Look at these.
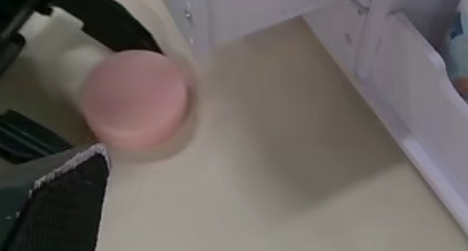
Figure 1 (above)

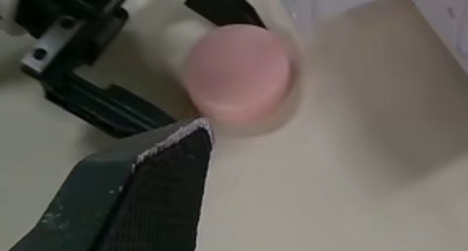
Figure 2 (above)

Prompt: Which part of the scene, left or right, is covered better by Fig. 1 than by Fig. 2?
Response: right

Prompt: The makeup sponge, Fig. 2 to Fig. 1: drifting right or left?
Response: left

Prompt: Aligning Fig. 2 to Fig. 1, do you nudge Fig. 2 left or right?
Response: left

